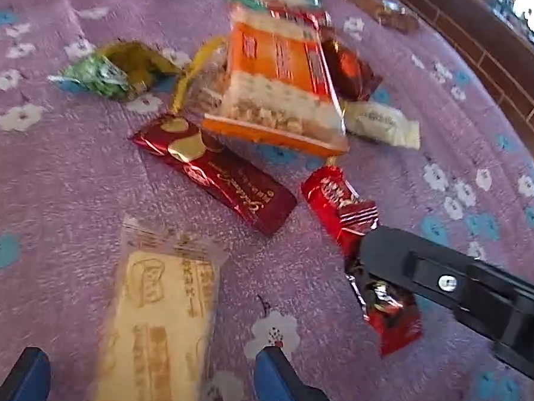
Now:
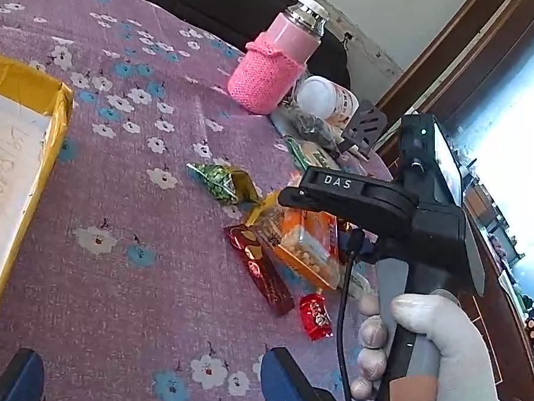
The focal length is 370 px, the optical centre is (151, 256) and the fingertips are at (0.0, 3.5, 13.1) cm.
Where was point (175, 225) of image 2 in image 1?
[49, 173]
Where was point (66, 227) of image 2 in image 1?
out of view
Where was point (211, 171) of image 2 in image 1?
[82, 68]
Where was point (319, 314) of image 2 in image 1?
[340, 201]
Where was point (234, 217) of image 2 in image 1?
[149, 110]
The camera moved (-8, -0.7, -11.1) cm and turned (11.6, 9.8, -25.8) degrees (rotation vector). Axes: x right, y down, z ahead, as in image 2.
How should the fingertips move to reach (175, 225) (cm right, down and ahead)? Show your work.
Same point in image 1: (49, 173)
Lens distortion: small
With the camera's turn undone = (49, 173) rotated by (-11.6, -9.8, 25.8) degrees = (16, 194)
Parallax in x = 16 - 175 = -159 px
Pixels from centre = 16 - 151 = -135 px
Depth = (focal length · move right - pixels from centre · move ahead) / parallax = (370 · (-8) - (-135) · (-11.1)) / (-159) = (-2960 - 1498.5) / (-159) = -4458.5 / (-159) = 28.0 cm
Right of the camera = (x - centre x) · depth / focal length = (175 - 151) · 28.0 / 370 = 1.8 cm
Down from the camera = (y - centre y) · depth / focal length = (225 - 256) · 28.0 / 370 = -2.3 cm
From the fingertips = (right, down, depth) - fingertips = (1.8, -2.3, 28.0) - (0.0, 3.5, 13.1) = (1.8, -5.8, 14.9) cm
Between the fingers? no
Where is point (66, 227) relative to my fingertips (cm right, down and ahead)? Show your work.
Same point in image 1: out of view, so can't triangulate
Depth ≈ 22.8 cm
Right of the camera ≈ -5.4 cm
Down from the camera ≈ -1.8 cm
From the fingertips = (right, down, depth) - fingertips = (-5.4, -1.8, 22.8) - (0.0, 3.5, 13.1) = (-5.4, -5.3, 9.7) cm
Between the fingers? no
